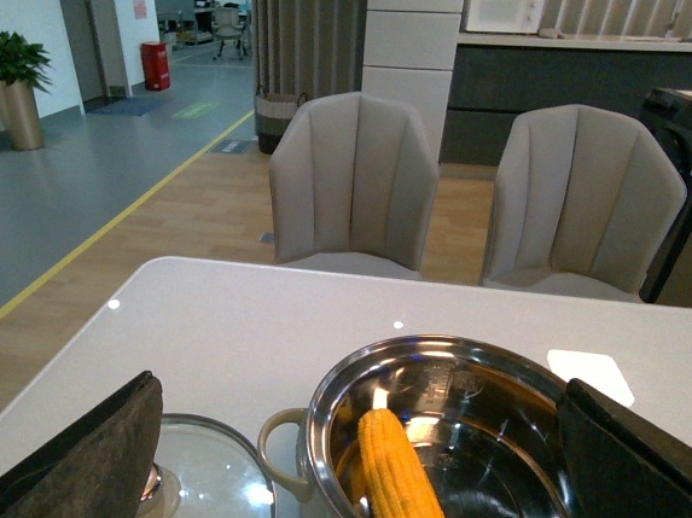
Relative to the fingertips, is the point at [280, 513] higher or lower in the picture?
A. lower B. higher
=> A
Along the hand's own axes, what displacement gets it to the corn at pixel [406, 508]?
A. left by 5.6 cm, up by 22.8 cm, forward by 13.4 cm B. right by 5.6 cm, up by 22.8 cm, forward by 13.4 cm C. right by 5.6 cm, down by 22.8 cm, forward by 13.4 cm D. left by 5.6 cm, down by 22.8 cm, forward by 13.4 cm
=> C
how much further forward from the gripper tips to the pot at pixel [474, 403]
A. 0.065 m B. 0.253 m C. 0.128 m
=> B
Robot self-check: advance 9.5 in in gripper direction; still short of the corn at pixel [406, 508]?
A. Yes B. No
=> B
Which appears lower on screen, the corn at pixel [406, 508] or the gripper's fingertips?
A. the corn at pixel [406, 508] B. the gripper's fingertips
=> A
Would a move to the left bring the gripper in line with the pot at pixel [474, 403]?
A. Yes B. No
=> B
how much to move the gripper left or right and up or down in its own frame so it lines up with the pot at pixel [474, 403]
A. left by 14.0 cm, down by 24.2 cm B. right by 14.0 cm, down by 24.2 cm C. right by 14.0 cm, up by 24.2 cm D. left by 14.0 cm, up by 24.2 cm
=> B
